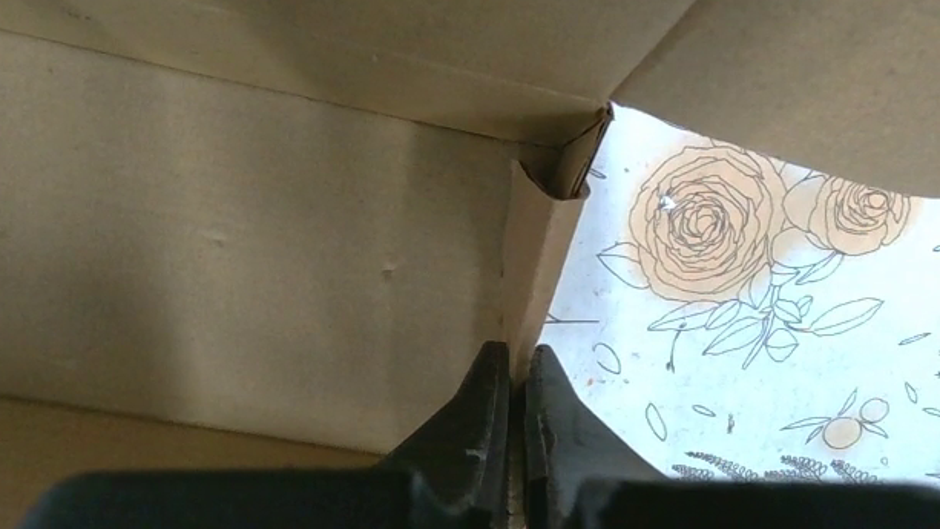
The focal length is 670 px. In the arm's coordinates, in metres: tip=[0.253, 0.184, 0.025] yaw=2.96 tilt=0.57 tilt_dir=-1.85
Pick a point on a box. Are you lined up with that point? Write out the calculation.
Box: at (238, 121)
Going straight down, the gripper lands at: (515, 325)
Offset right in the image ≈ -0.063 m
Offset up in the image ≈ 0.053 m
Image right, in the arm's axes = (cos(yaw), sin(yaw)) = (cos(2.96), sin(2.96)) = (-0.984, 0.181)
Image up, in the arm's axes = (-sin(yaw), cos(yaw)) = (-0.181, -0.984)
Move = offset right * image right + offset up * image up = -0.063 * (-0.984, 0.181) + 0.053 * (-0.181, -0.984) = (0.052, -0.064) m
Target = tip + move = (0.253, 0.184) + (0.052, -0.064) = (0.305, 0.120) m
Distance to move = sqrt(0.052^2 + (-0.064)^2) = 0.082 m
Lined up (within 0.02 m)? 0.082 >= 0.02, so no
